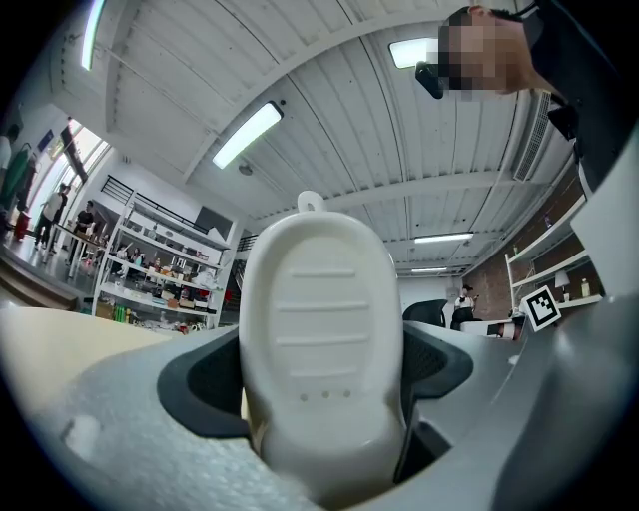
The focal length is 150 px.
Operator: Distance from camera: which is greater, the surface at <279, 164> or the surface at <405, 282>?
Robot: The surface at <405, 282> is further.
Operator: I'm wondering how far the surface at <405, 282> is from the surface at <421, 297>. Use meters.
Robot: Estimated: 0.88 m.
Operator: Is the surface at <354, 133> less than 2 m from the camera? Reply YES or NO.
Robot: YES
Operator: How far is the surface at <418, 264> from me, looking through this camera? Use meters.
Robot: 4.76 m.
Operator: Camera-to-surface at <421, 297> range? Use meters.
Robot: 5.15 m, roughly.
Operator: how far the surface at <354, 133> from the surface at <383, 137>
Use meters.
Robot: Looks like 0.33 m.
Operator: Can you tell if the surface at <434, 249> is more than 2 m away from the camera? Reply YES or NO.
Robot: YES
